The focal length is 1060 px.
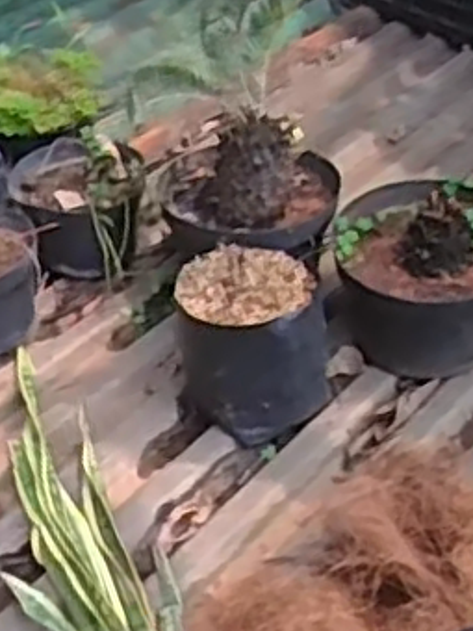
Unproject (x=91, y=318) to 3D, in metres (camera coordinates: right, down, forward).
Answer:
(-0.179, 0.003, 1.303)

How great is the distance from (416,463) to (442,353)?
0.218 metres

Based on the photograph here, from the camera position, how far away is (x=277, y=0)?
113.6cm

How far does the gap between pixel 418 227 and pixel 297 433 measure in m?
0.259

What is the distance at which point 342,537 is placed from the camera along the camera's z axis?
3.147 feet

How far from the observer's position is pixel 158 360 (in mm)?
1232

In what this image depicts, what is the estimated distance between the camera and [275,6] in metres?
1.141

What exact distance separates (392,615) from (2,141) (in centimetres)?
80.5

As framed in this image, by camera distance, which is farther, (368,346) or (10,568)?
(368,346)

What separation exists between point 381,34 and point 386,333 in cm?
92.6

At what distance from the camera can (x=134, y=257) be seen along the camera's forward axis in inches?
54.49

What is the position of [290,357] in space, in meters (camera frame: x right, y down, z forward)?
(0.055, 0.043, 1.086)

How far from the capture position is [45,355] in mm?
1263

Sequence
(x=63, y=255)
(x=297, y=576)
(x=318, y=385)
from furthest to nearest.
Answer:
(x=63, y=255), (x=318, y=385), (x=297, y=576)

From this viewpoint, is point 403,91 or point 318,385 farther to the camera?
point 403,91

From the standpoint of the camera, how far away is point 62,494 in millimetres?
1068

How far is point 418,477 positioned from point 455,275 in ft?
0.845

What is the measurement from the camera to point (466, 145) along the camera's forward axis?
5.172 ft

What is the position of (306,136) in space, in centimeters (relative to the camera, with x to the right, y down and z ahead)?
(10.8, -27.5, 161.8)

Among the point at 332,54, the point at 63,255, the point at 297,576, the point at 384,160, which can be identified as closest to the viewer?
the point at 297,576

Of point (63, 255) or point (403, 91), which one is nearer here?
point (63, 255)

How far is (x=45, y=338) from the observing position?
1.299m

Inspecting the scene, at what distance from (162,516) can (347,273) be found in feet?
1.065
